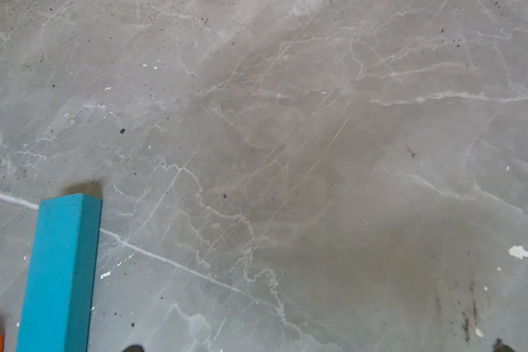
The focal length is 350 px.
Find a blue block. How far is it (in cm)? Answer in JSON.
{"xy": [58, 289], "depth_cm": 18.0}
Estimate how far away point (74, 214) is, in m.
0.191
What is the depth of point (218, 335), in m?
0.169
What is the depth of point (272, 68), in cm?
20.9
